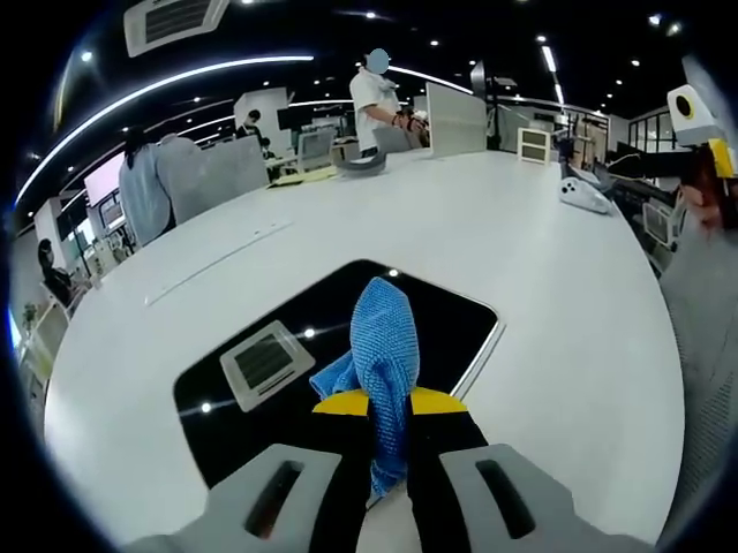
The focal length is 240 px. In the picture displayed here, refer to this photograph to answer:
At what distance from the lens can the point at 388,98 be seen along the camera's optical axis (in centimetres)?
131.4

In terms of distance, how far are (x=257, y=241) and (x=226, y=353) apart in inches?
9.76

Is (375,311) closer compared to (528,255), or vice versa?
(375,311)

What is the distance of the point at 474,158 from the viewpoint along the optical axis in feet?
3.188

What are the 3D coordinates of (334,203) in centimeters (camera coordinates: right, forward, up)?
(-9.8, 47.7, 16.1)

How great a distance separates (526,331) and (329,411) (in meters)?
0.154

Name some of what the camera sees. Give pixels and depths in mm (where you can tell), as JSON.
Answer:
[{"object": "mirror", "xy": [336, 346]}, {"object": "blue cloth", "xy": [381, 346], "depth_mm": 110}]

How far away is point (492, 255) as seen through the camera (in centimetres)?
25.4

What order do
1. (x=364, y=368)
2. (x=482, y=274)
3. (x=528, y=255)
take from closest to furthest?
1. (x=364, y=368)
2. (x=482, y=274)
3. (x=528, y=255)

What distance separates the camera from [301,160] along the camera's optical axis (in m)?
2.228

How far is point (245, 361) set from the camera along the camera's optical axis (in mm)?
155

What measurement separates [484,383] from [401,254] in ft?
0.569

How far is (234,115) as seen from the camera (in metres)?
4.352

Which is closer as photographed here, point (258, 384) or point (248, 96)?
point (258, 384)

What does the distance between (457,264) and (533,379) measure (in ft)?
0.478

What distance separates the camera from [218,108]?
12.781ft

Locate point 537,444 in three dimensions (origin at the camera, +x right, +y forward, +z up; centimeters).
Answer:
(8.6, 9.2, -9.0)

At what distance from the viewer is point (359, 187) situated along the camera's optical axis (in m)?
0.579
